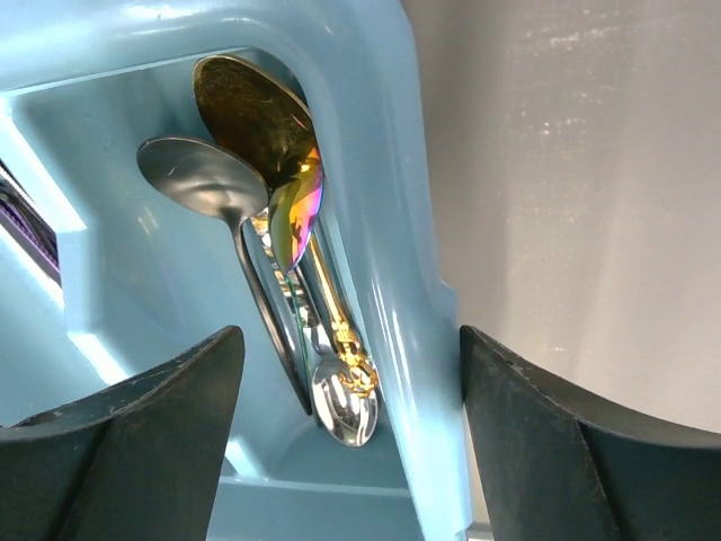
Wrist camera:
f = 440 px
pixel column 124, row 201 depth estimate (centimetres) = 17
pixel column 533, row 250 camera range (centimetres) = 20
lens-to-pixel column 143, row 115 distance (centimetres) = 16
nearest pick (pixel column 693, row 336, pixel column 553, row 458) = pixel column 553, row 458
pixel column 453, row 419 z distance from camera (centimetres) = 15
